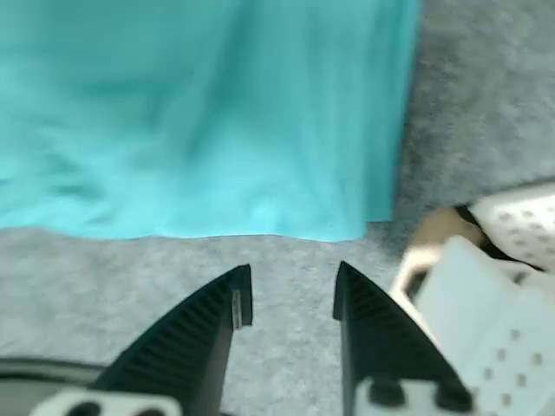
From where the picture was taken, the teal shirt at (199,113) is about 17 cm away.
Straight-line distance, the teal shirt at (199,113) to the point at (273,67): 4 cm.
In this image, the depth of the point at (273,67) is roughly 17 cm.
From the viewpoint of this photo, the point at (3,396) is 22 cm away.
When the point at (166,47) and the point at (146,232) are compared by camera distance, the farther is the point at (146,232).
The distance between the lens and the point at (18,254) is 19 cm.
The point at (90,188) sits 18 cm from the camera.
